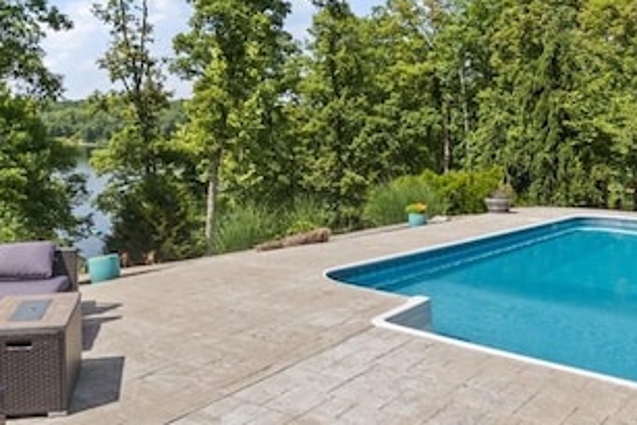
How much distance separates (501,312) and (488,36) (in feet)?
50.8

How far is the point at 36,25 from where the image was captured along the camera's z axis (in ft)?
45.8

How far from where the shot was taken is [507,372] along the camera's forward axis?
517 cm

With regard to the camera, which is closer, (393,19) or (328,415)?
(328,415)

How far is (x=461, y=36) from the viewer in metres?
22.5

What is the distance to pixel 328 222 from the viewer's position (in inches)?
537

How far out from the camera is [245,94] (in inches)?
602

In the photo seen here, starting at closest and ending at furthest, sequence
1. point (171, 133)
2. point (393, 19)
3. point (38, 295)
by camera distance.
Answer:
point (38, 295)
point (171, 133)
point (393, 19)

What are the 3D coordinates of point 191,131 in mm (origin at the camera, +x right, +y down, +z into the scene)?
(-2954, -1883, 15057)

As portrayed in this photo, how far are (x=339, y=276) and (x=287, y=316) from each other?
2383 millimetres

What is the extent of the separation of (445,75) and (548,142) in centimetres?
596

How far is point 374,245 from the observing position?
1098cm

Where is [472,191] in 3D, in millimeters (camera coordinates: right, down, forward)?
(3375, -525, 15591)

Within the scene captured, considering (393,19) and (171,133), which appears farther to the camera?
(393,19)

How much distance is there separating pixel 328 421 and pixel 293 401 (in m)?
0.36

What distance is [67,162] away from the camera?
15.1m

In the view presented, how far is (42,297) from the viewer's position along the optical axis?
481cm

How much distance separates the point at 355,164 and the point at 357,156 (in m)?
0.29

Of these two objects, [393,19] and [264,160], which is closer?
[264,160]

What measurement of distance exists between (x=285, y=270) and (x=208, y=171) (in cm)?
808

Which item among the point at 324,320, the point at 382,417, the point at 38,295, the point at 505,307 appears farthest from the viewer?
the point at 505,307

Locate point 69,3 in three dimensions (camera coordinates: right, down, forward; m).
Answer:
(-5.94, -4.99, 14.77)

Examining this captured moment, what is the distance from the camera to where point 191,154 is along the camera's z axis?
1587 centimetres
